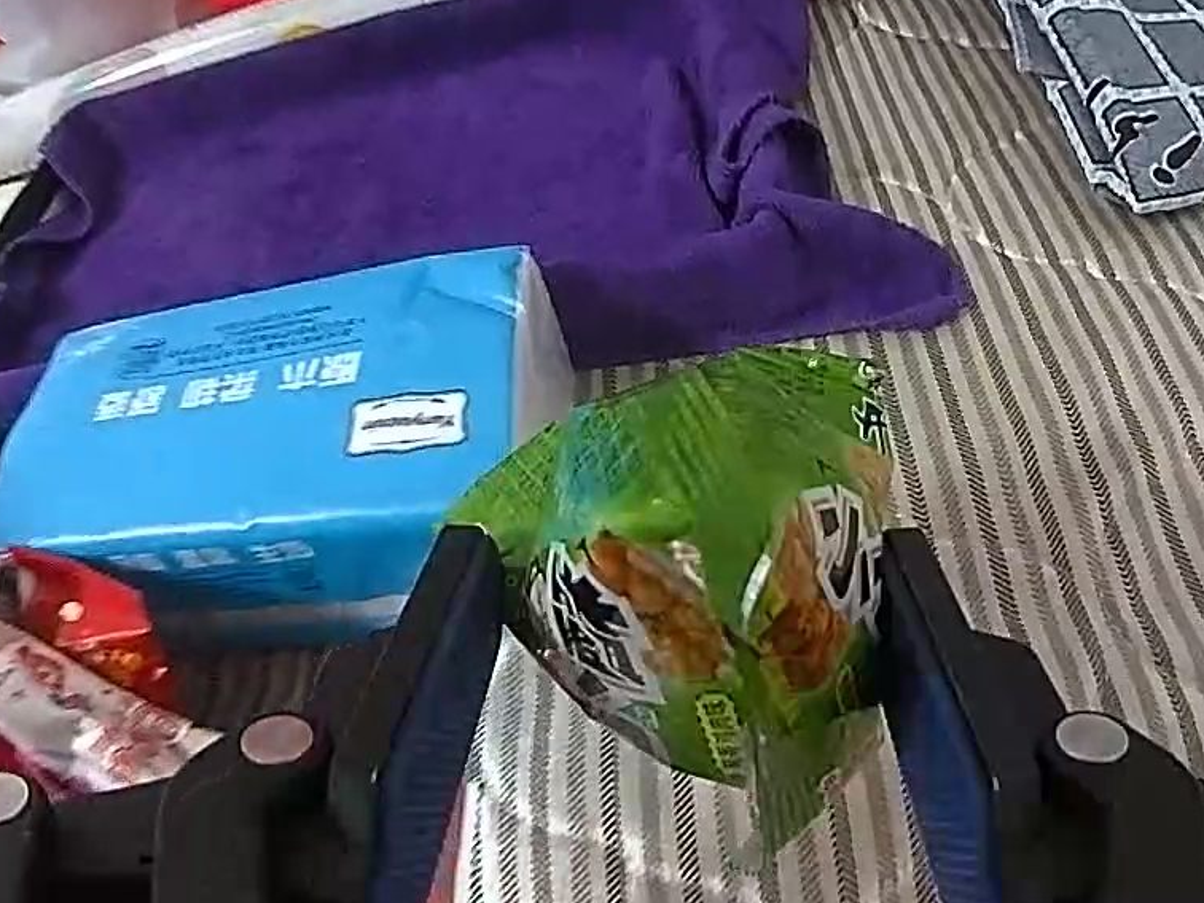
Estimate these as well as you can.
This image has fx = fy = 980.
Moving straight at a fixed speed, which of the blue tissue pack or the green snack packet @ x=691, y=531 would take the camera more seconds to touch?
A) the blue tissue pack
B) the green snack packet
A)

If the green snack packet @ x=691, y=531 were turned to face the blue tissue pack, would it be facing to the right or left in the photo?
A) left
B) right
A)

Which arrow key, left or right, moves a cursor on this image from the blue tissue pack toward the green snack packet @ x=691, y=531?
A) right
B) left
A)

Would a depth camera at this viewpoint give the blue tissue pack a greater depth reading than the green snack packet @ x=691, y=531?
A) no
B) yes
B)

